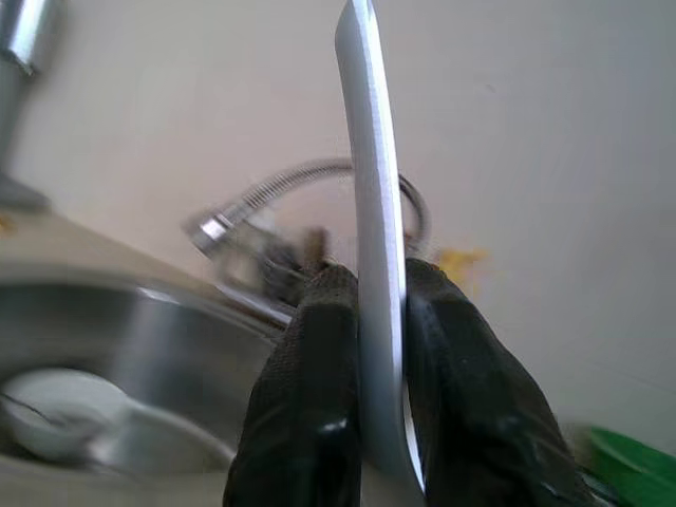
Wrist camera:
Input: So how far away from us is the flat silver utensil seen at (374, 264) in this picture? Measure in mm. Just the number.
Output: 76
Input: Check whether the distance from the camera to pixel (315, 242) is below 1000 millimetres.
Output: yes
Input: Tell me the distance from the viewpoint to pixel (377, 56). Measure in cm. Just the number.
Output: 8.3
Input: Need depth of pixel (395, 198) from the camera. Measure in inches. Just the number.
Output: 3.1
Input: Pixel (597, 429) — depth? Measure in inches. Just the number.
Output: 20.3
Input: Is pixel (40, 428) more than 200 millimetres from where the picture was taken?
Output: yes
